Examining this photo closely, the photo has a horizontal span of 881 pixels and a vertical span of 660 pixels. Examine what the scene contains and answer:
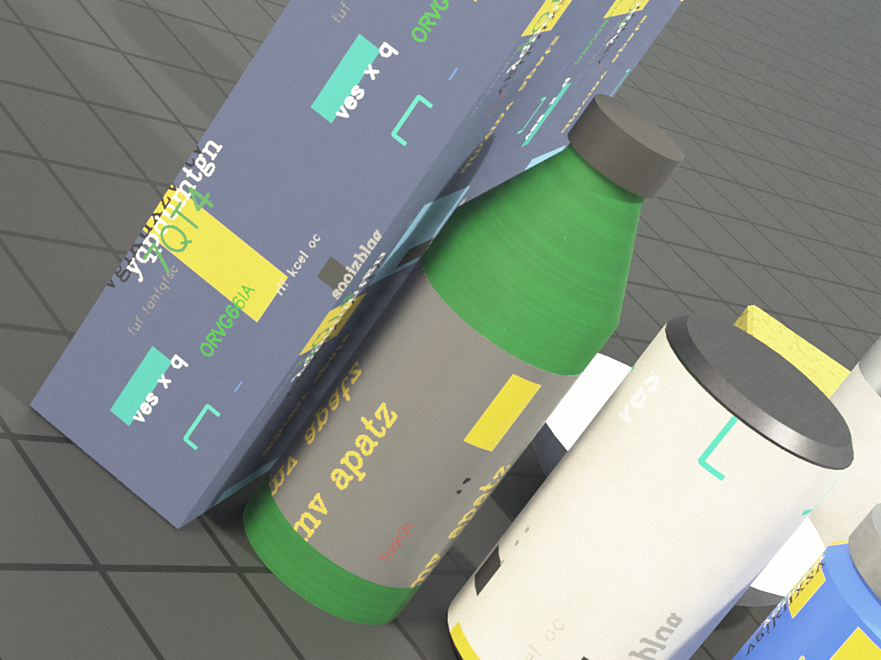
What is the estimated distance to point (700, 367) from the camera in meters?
0.576

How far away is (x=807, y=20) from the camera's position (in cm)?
212.1

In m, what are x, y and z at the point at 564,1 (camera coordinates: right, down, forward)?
(0.033, -0.086, 0.546)

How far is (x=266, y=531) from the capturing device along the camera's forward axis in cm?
60.4

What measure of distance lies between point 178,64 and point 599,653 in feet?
1.330

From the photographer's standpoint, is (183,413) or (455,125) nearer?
(455,125)

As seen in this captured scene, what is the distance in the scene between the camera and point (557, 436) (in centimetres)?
72.4

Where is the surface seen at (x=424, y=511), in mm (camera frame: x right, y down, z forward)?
(-4, 51, 589)

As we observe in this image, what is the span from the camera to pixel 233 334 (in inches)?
22.49

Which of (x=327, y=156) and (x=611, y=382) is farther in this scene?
(x=611, y=382)

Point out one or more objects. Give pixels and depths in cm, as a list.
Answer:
- can (659,507): 58.0 cm

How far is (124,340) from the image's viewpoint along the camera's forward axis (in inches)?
22.92

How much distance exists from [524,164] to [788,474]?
0.483 feet

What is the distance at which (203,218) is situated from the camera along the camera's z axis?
22.33 inches

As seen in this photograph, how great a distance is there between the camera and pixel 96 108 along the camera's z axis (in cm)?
81.0

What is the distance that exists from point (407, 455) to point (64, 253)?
0.170 m

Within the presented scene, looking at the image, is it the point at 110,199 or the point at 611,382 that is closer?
the point at 110,199

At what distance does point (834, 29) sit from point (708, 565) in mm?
1673
